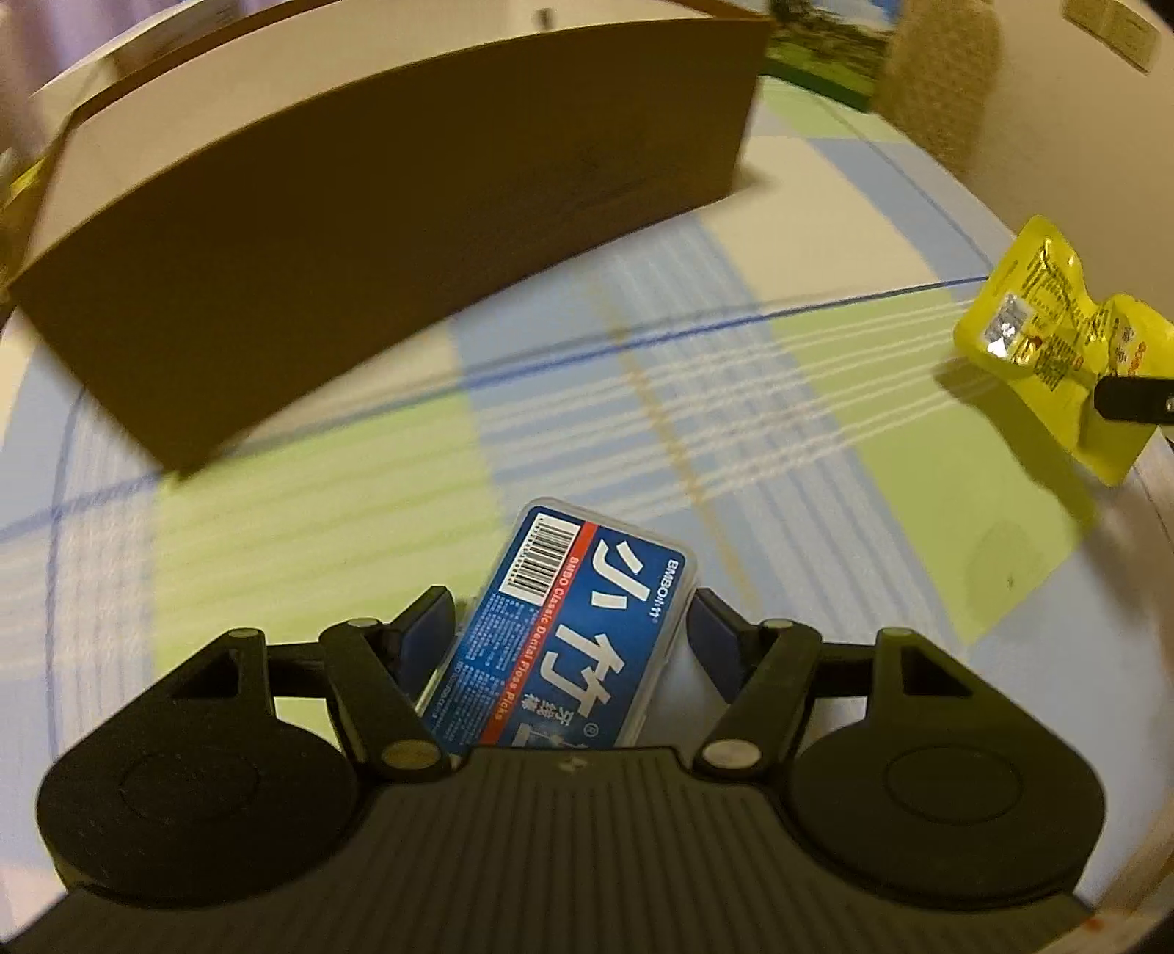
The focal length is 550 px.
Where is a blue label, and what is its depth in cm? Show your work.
Position in the image: (556, 647)
Endpoints: (474, 613), (640, 684)
Apparent size = √((640 − 474)² + (684 − 613)²) = 181 px
Actual size ≈ 4.5 cm
Depth = focal length × actual size ÷ apparent size = 550 × 4.5 ÷ 181 = 13.7 cm
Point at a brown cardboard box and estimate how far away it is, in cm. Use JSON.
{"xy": [295, 246], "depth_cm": 15.4}
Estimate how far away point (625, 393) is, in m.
0.217
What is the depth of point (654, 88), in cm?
19.2
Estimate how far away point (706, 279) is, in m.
0.253
